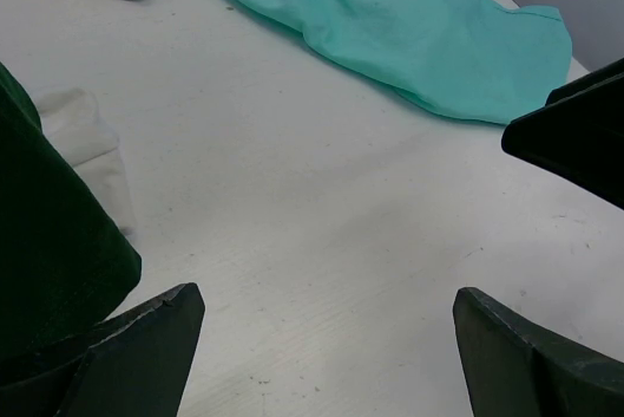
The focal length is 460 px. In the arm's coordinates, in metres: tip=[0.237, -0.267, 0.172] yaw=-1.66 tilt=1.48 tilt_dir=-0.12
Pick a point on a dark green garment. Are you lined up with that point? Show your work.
Dark green garment: pixel (57, 264)
Going straight down, the gripper lands at: (254, 413)
Gap right in the picture ≈ -0.093 m
Gap up in the picture ≈ 0.020 m
Picture right, in the arm's axes = (cos(yaw), sin(yaw)) = (cos(-1.66), sin(-1.66)) = (-0.089, -0.996)
Picture up, in the arm's axes = (-sin(yaw), cos(yaw)) = (0.996, -0.089)
Move = gap right × picture right + gap up × picture up = -0.093 × (-0.089, -0.996) + 0.020 × (0.996, -0.089) = (0.028, 0.091) m
Target = tip + move = (0.237, -0.267) + (0.028, 0.091) = (0.265, -0.176) m
Distance to move = √(0.028² + 0.091²) = 0.095 m
Lined up (within 0.02 m)? 0.095 ≥ 0.02, so no
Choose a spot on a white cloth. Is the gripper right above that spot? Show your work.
White cloth: pixel (74, 128)
Going straight down, the gripper lands at: (254, 413)
Gap right in the picture ≈ -0.133 m
Gap up in the picture ≈ 0.143 m
Picture right, in the arm's axes = (cos(yaw), sin(yaw)) = (cos(-1.66), sin(-1.66)) = (-0.089, -0.996)
Picture up, in the arm's axes = (-sin(yaw), cos(yaw)) = (0.996, -0.089)
Move = gap right × picture right + gap up × picture up = -0.133 × (-0.089, -0.996) + 0.143 × (0.996, -0.089) = (0.154, 0.120) m
Target = tip + move = (0.237, -0.267) + (0.154, 0.120) = (0.391, -0.147) m
Distance to move = √(0.154² + 0.120²) = 0.195 m
Lined up (within 0.02 m)? 0.195 ≥ 0.02, so no
